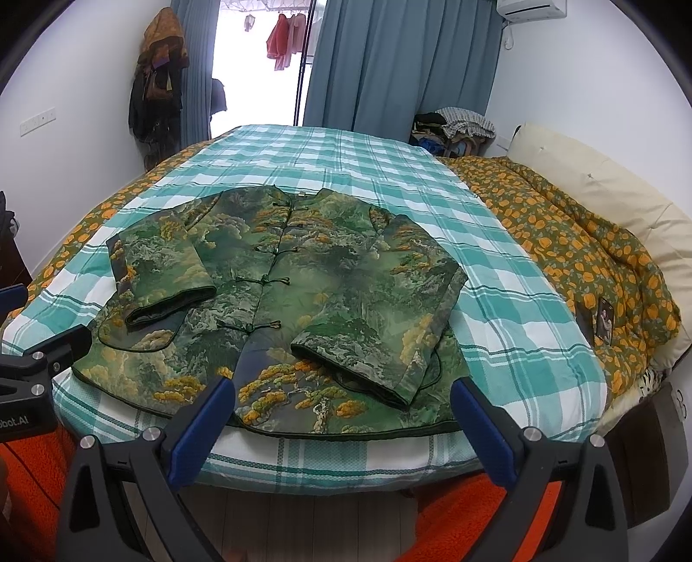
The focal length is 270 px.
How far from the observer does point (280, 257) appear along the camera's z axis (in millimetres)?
441

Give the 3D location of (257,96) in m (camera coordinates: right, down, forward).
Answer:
(-0.888, -2.165, 2.102)

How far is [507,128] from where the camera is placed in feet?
5.414

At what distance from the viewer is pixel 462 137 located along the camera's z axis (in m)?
1.977

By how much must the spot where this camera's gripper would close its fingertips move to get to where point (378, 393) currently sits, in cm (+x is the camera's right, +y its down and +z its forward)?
(4.2, 6.9, 14.9)

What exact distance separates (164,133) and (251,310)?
2239 mm

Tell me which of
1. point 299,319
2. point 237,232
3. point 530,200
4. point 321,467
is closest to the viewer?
point 321,467

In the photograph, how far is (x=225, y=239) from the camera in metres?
0.453

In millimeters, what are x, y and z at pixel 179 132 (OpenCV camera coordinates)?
(-1388, -1436, 1619)

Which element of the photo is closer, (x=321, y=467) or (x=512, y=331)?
(x=321, y=467)

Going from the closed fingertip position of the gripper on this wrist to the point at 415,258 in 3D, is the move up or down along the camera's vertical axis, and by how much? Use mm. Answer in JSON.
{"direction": "up", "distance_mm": 106}

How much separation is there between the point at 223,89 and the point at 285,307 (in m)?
2.937

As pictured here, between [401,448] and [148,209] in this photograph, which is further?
[148,209]

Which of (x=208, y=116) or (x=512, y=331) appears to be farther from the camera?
(x=208, y=116)

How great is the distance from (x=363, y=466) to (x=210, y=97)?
8.927 ft

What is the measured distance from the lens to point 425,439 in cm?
27.6

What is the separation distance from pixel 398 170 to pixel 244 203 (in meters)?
0.797

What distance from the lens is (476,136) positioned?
1958 mm

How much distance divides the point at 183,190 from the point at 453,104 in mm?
2695

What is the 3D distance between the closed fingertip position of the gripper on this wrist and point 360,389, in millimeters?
164

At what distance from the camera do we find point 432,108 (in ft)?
6.652

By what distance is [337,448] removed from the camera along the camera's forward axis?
254 mm

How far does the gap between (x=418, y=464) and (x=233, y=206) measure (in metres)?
0.596

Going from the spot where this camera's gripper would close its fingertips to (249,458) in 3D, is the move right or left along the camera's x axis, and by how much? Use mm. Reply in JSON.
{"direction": "left", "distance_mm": 97}

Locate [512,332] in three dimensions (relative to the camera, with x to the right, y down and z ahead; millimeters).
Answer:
(335, 65, 428)

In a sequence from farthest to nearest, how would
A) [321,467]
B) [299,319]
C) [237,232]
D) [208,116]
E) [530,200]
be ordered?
[208,116] → [530,200] → [237,232] → [299,319] → [321,467]

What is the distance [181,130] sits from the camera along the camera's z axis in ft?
5.362
